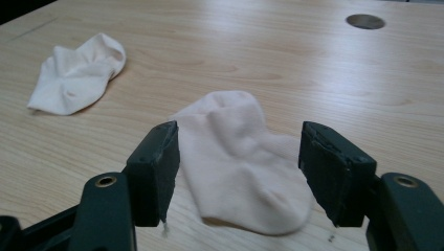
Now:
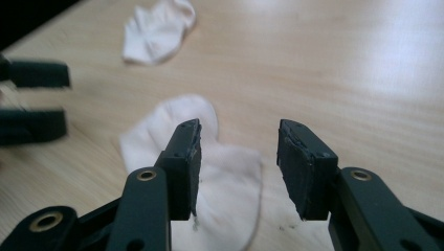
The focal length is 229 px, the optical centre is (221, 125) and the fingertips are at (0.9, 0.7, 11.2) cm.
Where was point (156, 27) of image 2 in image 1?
[78, 68]
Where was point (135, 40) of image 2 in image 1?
[49, 82]
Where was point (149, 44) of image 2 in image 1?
[64, 89]
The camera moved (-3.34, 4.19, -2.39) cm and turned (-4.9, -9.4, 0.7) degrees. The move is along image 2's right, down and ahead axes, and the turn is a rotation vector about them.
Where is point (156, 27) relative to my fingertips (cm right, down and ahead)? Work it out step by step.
Match in image 1: (78, 68)
Lens distortion: small
Corrected for the turn = (78, 68) rotated by (4.9, 9.4, -0.7) degrees = (122, 54)
Disparity in x = 122 − 156 = -34 px
Pixels from centre = 122 − 221 = -99 px
Depth = (focal length × move right − pixels from centre × move ahead) ÷ disparity = (229 × (-3.34) − (-99) × (-2.39)) ÷ (-34) = (-764.86 − 236.61) ÷ (-34) = -1001.47 ÷ (-34) = 29.5 cm
Right of the camera = (x − centre x) × depth ÷ focal length = (156 − 221) × 29.5 ÷ 229 = -8.4 cm
Down from the camera = (y − centre y) × depth ÷ focal length = (27 − 125) × 29.5 ÷ 229 = -12.6 cm
From the fingertips = (right, down, depth) − fingertips = (-8.4, -12.6, 29.5) − (0.9, 0.7, 11.2) = (-9.3, -13.3, 18.3) cm
Between the fingers? no
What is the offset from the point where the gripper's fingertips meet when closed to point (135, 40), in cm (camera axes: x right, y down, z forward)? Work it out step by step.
Match in image 1: (49, 82)
Lens distortion: small
Corrected for the turn = (49, 82) rotated by (4.9, 9.4, -0.7) degrees = (99, 68)
Disparity in x = 99 − 135 = -36 px
Pixels from centre = 99 − 221 = -122 px
Depth = (focal length × move right − pixels from centre × move ahead) ÷ disparity = (229 × (-3.34) − (-122) × (-2.39)) ÷ (-36) = (-764.86 − 291.58) ÷ (-36) = -1056.44 ÷ (-36) = 29.3 cm
Right of the camera = (x − centre x) × depth ÷ focal length = (135 − 221) × 29.3 ÷ 229 = -11.0 cm
Down from the camera = (y − centre y) × depth ÷ focal length = (40 − 125) × 29.3 ÷ 229 = -10.9 cm
From the fingertips = (right, down, depth) − fingertips = (-11.0, -10.9, 29.3) − (0.9, 0.7, 11.2) = (-11.9, -11.6, 18.1) cm
Between the fingers? no
